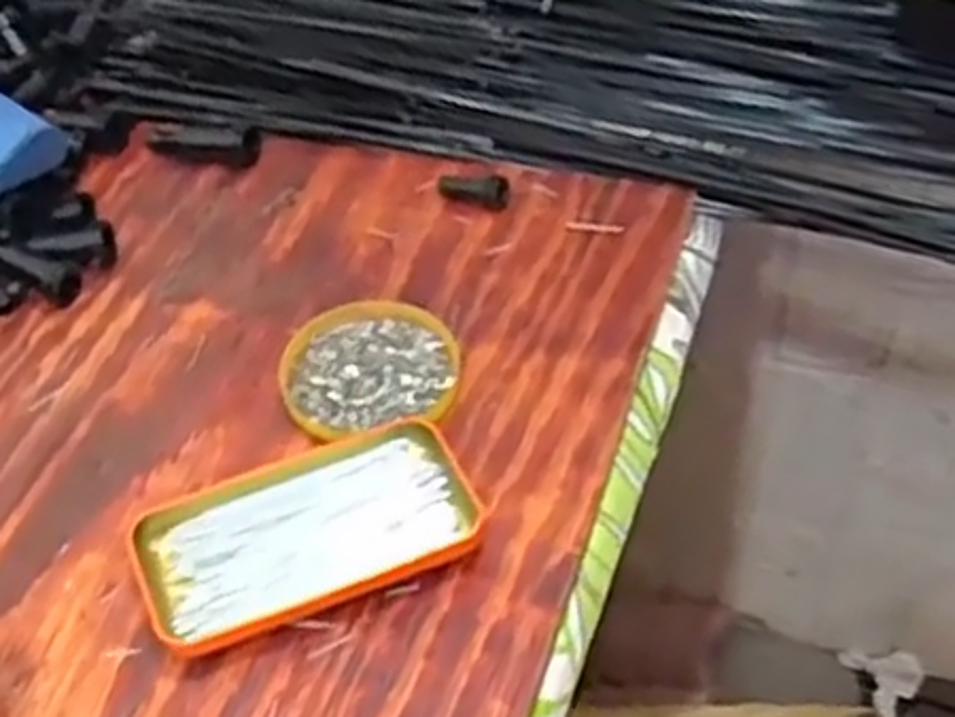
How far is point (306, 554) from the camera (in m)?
0.564
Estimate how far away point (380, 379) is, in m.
0.625
